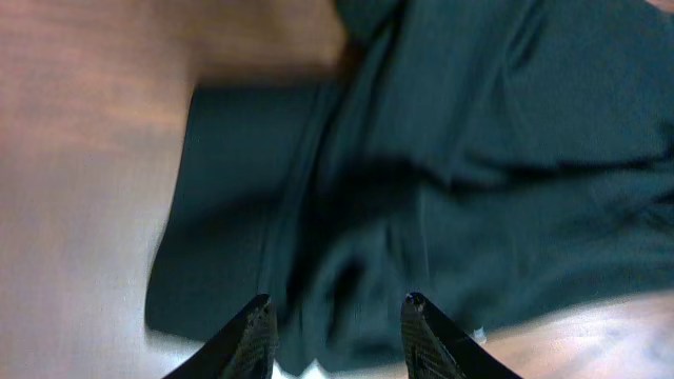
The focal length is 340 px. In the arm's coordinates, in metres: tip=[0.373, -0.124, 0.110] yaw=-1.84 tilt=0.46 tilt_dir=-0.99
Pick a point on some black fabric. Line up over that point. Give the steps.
Black fabric: pixel (459, 180)
Where the gripper would land: (275, 223)
Gap right in the image ≈ 0.129 m
Gap up in the image ≈ 0.024 m
Image right, in the arm's axes = (cos(yaw), sin(yaw)) = (cos(-1.84), sin(-1.84)) = (-0.266, -0.964)
Image up, in the arm's axes = (-sin(yaw), cos(yaw)) = (0.964, -0.266)
Move = gap right * image right + gap up * image up = 0.129 * (-0.266, -0.964) + 0.024 * (0.964, -0.266) = (-0.011, -0.131) m
New position = tip + move = (0.373, -0.124) + (-0.011, -0.131) = (0.362, -0.255) m
Length of the move = sqrt((-0.011)^2 + (-0.131)^2) = 0.131 m
Lined up before moving (within 0.02 m)? 0.131 >= 0.02, so no
